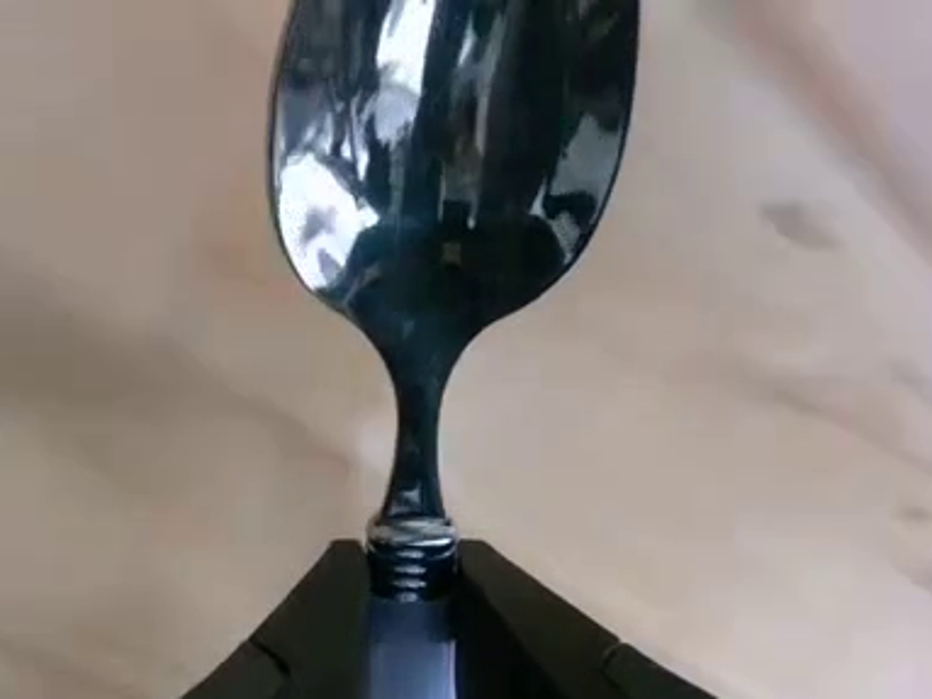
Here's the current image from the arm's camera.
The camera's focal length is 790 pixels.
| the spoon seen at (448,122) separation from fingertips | 0.06 meters |
